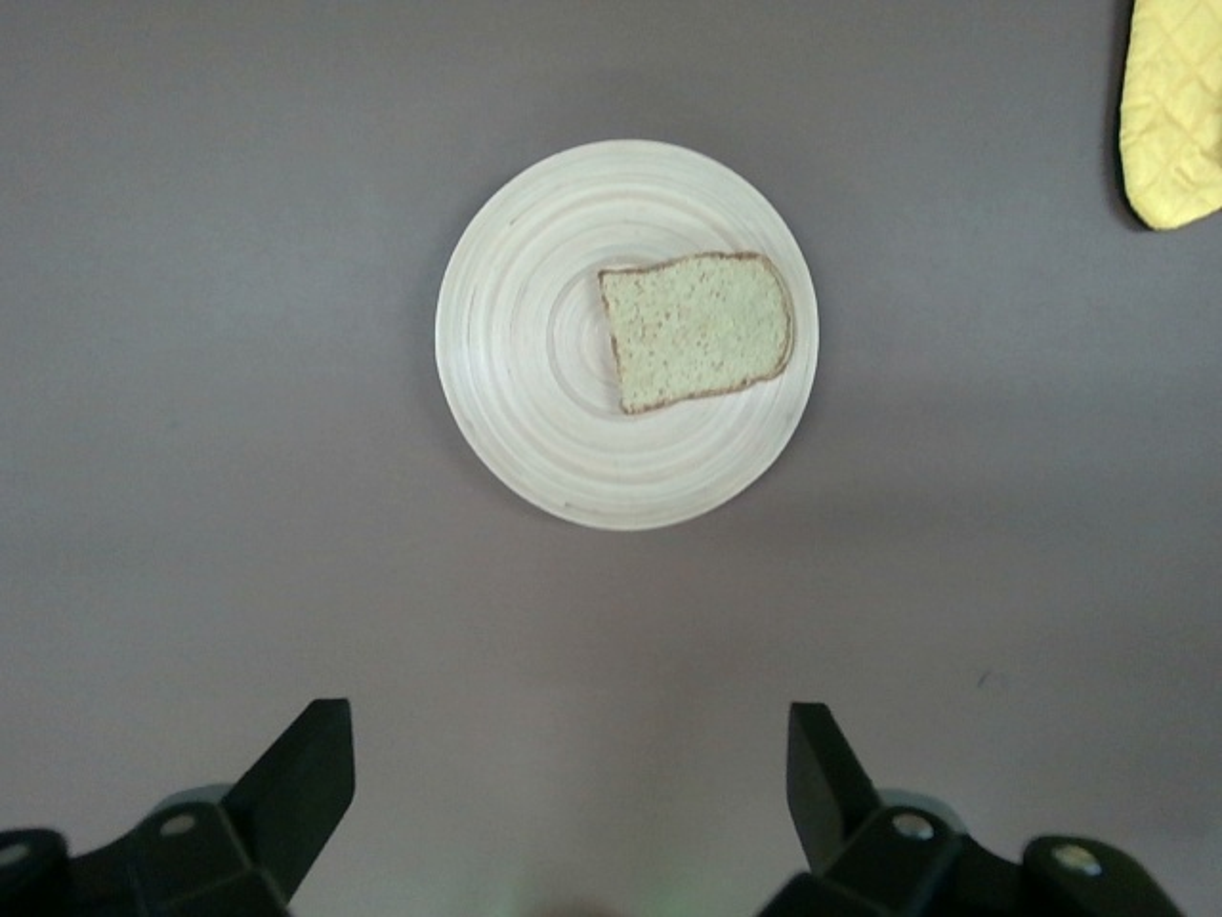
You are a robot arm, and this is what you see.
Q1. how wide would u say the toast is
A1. 145 mm

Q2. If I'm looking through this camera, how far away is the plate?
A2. 610 mm

